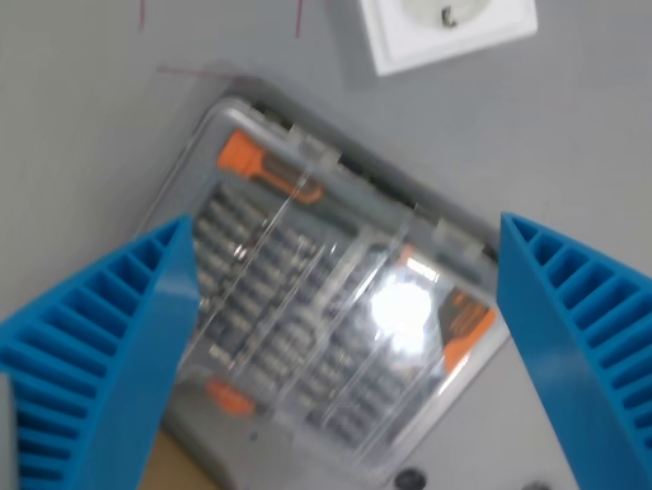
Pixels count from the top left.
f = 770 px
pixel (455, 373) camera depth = 14.5 in.
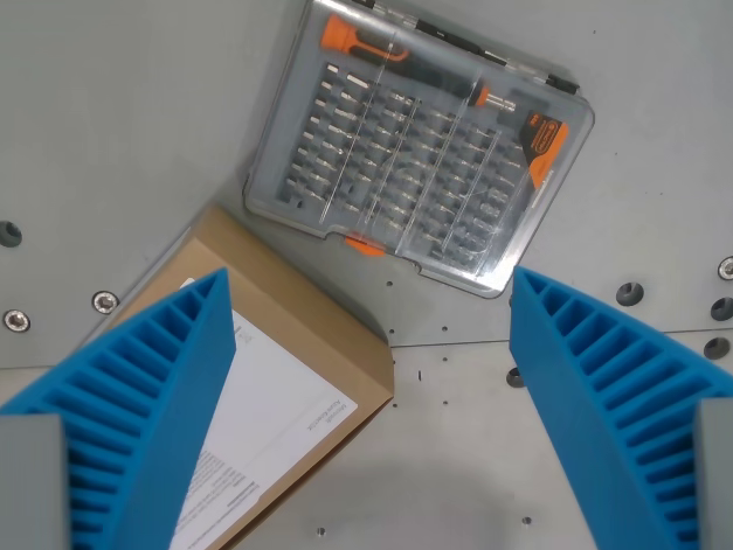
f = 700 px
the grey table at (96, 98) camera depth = 16.3 in.
